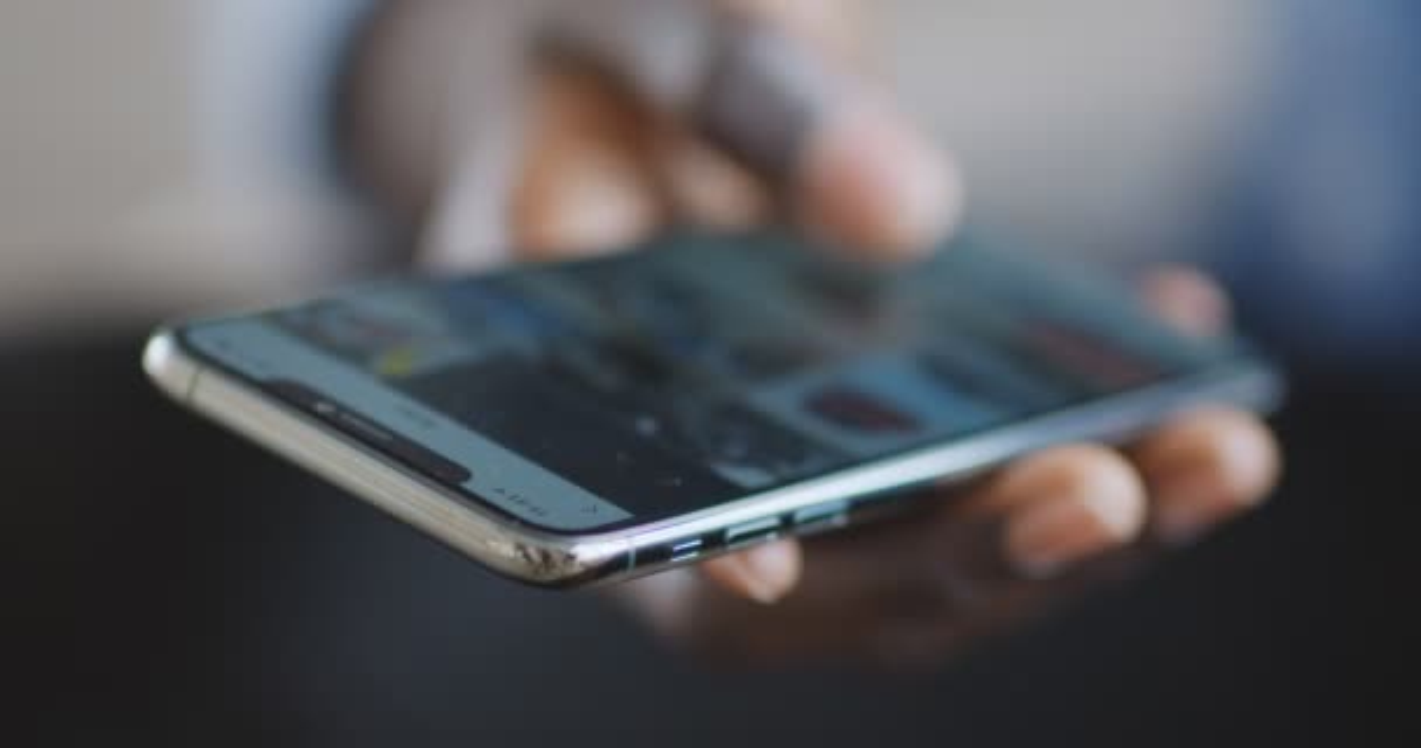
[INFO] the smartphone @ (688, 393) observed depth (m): 0.36
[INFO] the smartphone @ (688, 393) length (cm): 14
